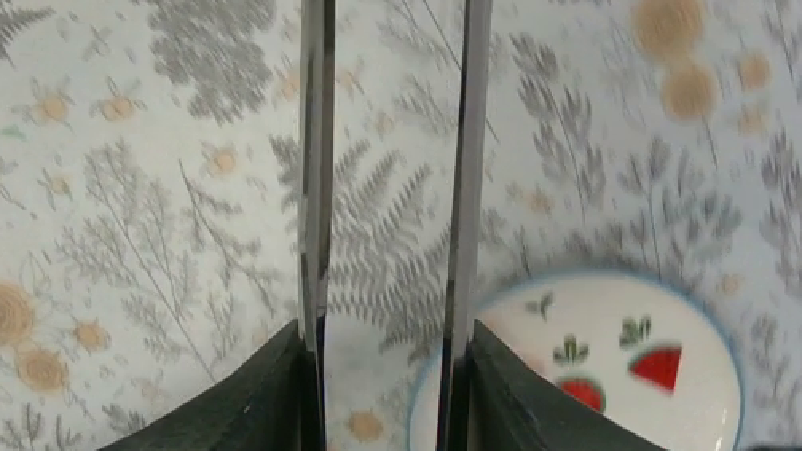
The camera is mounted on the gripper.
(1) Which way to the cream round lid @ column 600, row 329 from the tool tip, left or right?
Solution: right
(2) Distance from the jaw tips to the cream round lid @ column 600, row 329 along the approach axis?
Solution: 14.5 cm
